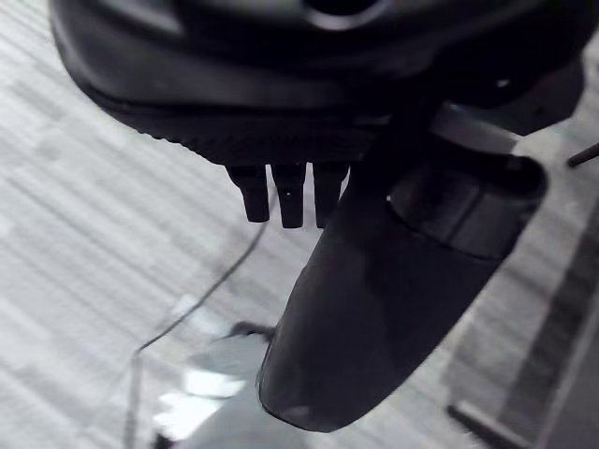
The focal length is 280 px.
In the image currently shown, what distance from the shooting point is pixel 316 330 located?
2.99 inches

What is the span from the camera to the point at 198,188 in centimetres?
65.0

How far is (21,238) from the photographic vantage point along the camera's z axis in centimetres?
60.7

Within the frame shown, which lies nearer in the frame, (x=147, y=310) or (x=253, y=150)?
(x=253, y=150)

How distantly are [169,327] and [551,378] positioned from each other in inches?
32.62

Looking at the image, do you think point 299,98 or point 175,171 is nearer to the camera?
point 299,98

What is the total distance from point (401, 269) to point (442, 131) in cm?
2.8

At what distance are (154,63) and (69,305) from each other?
0.749m

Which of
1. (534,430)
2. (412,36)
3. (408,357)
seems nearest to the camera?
(412,36)

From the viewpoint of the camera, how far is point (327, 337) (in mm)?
75

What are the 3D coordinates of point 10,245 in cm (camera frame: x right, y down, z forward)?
(-66.0, 1.9, 60.3)

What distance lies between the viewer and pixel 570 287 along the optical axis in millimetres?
654

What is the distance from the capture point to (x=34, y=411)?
547 millimetres

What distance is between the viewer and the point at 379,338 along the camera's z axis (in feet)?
0.224

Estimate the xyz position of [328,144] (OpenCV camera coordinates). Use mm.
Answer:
(4, -24, 73)

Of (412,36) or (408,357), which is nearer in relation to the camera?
(412,36)

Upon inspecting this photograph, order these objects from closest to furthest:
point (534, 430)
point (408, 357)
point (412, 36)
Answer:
1. point (412, 36)
2. point (408, 357)
3. point (534, 430)

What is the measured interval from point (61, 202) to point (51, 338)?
0.290 m

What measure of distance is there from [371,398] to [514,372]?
719 millimetres

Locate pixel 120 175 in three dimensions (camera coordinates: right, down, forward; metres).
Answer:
(-0.444, -0.140, 0.644)

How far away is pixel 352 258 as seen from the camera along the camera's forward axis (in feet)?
0.206

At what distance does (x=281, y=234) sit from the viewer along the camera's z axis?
639 mm

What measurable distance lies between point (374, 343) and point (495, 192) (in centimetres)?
4.3
